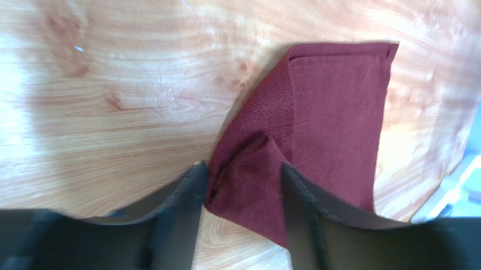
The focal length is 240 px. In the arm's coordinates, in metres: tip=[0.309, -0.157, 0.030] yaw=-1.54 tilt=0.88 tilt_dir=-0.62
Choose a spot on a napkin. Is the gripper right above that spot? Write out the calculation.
Napkin: pixel (248, 169)
Spot straight below the gripper: (227, 160)
Error right in the picture: about 0.017 m
Error up in the picture: about -0.009 m
Picture right, in the arm's axes = (cos(yaw), sin(yaw)) = (cos(-1.54), sin(-1.54)) = (0.031, -1.000)
Picture up, in the arm's axes = (-sin(yaw), cos(yaw)) = (1.000, 0.031)
Move = error right * picture right + error up * picture up = 0.017 * (0.031, -1.000) + (-0.009) * (1.000, 0.031) = (-0.008, -0.017) m
Goal = tip + move = (0.309, -0.157) + (-0.008, -0.017) = (0.301, -0.174) m
Length of the move = sqrt((-0.008)^2 + (-0.017)^2) = 0.019 m
Lined up (within 0.02 m)? 0.019 < 0.02, so yes
